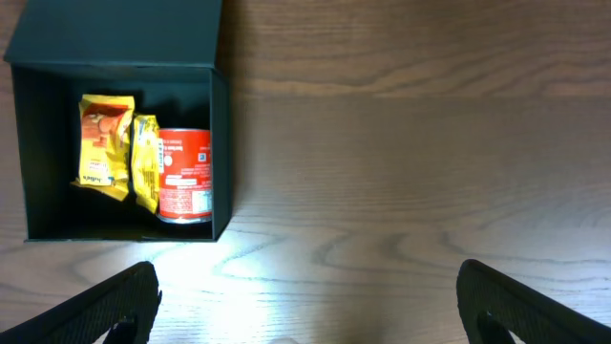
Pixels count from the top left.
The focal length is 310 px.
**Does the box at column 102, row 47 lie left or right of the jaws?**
Left.

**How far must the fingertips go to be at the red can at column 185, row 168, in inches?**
Around 10.7 in.

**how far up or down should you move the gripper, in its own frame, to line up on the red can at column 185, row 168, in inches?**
Down 2.6 in.

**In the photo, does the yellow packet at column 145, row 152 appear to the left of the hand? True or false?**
True.

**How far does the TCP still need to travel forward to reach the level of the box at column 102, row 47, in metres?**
Around 0.247 m.

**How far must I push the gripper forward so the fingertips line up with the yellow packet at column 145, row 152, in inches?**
Around 10.0 in.

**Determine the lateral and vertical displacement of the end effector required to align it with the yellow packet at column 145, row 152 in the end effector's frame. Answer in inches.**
Left 7.1 in; down 2.2 in.

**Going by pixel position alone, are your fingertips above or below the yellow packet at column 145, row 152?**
Below.

